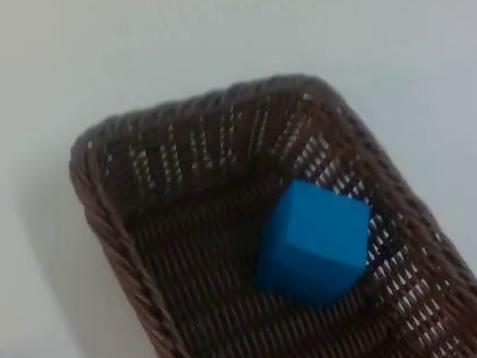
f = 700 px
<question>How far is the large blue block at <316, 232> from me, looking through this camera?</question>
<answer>It's 40.1 cm away.</answer>
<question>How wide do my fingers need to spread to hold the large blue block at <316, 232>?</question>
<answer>About 6.3 cm, judging by the image.</answer>
